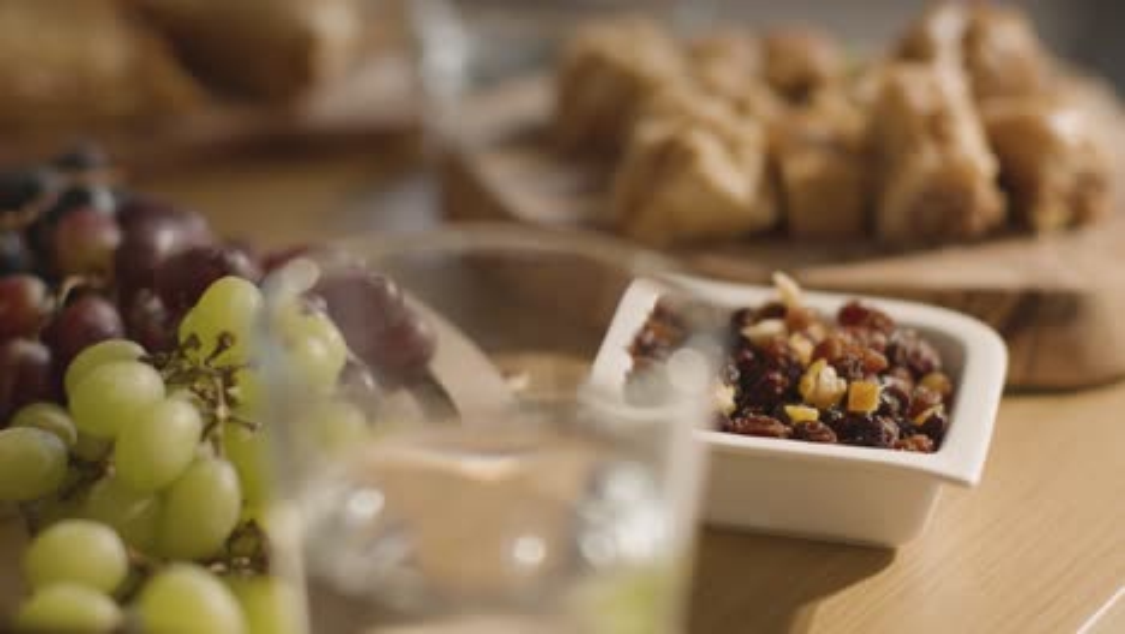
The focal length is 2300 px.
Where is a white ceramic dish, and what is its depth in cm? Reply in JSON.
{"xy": [837, 467], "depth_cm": 51.9}
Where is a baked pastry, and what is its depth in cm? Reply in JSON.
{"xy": [933, 159], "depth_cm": 67.5}
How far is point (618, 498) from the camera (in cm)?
42.7
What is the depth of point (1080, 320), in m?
0.632
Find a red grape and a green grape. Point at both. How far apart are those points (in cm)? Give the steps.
Red grape: pixel (378, 323), depth: about 50.6 cm
Green grape: pixel (78, 555), depth: about 45.8 cm
Difference in the image plane: about 7.3 cm
Depth difference = 50.6 - 45.8 = 4.8 cm
Total distance = sqrt(difference in the image plane^2 + depth difference^2) = sqrt(7.3^2 + 4.8^2) = 8.7 cm
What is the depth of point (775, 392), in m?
0.534
